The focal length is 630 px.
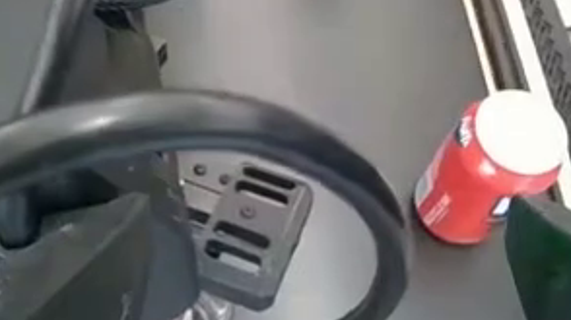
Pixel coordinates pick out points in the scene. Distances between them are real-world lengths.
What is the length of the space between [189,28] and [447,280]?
11.34 inches

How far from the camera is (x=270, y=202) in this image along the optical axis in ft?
0.809

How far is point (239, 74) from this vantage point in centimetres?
51.3

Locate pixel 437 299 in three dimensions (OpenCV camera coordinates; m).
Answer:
(0.107, 0.097, 0.452)

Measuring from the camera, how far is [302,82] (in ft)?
1.691

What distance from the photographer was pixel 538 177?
1.190ft

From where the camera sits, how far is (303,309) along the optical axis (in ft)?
1.444

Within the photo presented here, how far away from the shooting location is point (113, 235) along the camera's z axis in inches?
3.42

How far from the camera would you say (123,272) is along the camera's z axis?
3.61 inches

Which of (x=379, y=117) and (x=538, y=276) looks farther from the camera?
(x=379, y=117)

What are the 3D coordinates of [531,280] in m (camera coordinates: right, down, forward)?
(0.038, 0.018, 0.099)

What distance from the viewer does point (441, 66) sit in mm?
535

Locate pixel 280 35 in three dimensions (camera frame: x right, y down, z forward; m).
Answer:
(-0.005, -0.107, 0.533)

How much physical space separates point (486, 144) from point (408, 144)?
13.8 centimetres

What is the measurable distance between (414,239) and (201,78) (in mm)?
209

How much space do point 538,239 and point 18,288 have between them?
0.073 meters

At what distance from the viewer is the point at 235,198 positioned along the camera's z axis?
0.245 meters

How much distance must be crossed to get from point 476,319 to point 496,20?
0.259 meters

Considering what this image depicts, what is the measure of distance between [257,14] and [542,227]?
18.50 inches
